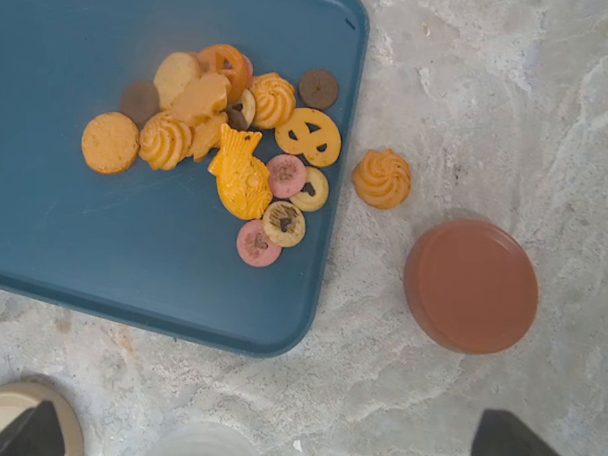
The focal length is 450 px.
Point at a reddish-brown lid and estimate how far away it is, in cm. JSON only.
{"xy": [470, 287], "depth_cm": 30.0}
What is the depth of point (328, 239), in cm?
31.0
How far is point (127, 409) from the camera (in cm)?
29.3
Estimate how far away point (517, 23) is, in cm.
37.3
